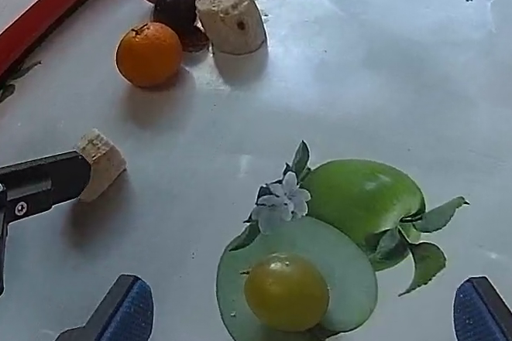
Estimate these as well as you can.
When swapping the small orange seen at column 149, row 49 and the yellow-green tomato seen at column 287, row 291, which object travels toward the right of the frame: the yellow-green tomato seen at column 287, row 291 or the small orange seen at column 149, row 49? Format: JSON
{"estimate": "the small orange"}

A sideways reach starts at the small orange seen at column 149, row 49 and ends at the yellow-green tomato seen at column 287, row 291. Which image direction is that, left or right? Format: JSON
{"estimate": "right"}

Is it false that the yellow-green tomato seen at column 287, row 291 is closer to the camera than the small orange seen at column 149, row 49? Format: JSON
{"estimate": "no"}

